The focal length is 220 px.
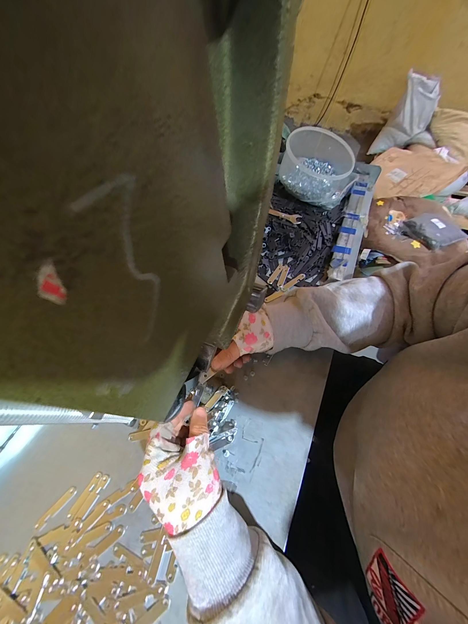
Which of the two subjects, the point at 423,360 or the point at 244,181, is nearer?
the point at 244,181

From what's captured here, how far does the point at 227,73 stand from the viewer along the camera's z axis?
0.347 feet

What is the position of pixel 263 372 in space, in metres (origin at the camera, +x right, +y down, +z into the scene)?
(0.046, 0.094, 0.342)

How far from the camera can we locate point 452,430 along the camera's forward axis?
0.190m

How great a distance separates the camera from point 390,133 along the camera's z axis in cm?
163.2

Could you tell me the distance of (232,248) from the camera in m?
0.152

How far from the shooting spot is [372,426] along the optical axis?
0.265 meters

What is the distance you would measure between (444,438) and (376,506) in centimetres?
10.9

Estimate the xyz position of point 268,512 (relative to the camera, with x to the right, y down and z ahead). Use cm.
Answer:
(4.1, 23.9, 26.3)

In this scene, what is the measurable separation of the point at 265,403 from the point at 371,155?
227.0 centimetres

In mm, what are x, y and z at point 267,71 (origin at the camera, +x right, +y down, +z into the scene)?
(15, -110, 100)

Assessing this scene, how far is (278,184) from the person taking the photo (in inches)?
21.32

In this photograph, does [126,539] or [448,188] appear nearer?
[126,539]

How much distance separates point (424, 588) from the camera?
0.568ft

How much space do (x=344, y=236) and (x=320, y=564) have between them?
549 mm

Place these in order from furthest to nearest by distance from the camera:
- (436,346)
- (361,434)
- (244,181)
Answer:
(361,434), (436,346), (244,181)

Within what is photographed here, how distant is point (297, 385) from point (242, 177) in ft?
0.947

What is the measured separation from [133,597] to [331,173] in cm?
78.0

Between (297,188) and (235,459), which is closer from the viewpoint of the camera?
(235,459)

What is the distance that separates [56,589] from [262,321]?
14.76 inches

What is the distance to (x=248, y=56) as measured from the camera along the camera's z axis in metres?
0.101

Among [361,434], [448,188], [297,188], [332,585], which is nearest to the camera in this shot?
[361,434]
